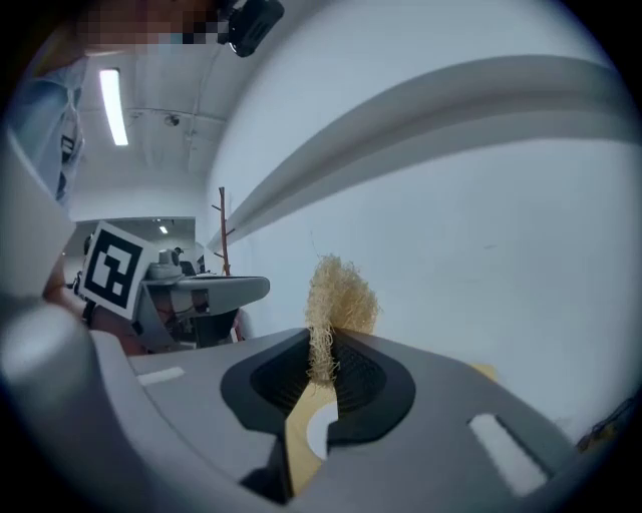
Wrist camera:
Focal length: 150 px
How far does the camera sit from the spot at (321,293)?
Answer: about 10.5 centimeters
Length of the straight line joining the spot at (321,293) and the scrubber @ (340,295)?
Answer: about 1.4 centimeters
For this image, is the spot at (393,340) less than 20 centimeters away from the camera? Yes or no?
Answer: no
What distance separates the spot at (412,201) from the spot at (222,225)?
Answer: about 119.0 centimeters
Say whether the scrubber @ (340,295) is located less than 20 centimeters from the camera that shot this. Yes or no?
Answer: yes
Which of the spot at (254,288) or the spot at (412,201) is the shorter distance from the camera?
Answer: the spot at (254,288)
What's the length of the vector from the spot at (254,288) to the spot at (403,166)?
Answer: about 47.1 centimeters
